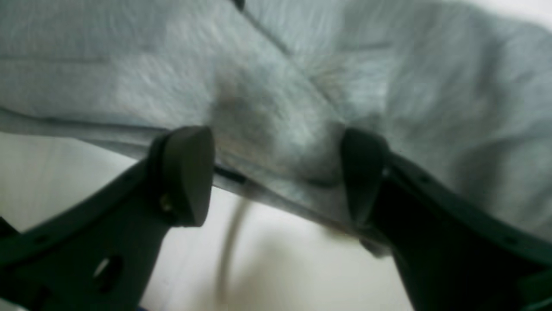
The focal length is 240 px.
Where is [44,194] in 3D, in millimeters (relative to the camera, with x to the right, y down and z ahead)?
(-230, 38, 230)

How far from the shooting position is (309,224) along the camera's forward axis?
0.173m

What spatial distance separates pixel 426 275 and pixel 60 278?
8.8 cm

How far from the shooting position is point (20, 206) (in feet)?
0.773

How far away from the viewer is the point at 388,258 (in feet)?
0.528

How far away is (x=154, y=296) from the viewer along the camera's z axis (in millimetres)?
213

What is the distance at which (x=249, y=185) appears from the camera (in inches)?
7.14

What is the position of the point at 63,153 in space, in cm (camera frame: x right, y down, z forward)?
(-19.7, -0.3, 21.6)

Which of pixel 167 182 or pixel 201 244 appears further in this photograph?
pixel 201 244

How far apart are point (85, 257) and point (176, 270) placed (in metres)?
0.174

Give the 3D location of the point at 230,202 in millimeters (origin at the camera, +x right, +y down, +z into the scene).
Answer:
(-37, 37, 187)

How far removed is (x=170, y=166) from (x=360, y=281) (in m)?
0.155

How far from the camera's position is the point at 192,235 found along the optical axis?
19.8 cm

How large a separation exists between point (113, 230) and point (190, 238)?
150 millimetres

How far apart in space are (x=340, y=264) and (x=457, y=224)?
0.131 m

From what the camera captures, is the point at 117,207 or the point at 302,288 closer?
the point at 117,207

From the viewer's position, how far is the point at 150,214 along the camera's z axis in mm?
75

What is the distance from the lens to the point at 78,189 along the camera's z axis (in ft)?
0.715

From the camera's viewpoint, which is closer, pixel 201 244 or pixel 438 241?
pixel 438 241

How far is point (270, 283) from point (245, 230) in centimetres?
4.5

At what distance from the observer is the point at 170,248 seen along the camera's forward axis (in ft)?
0.669
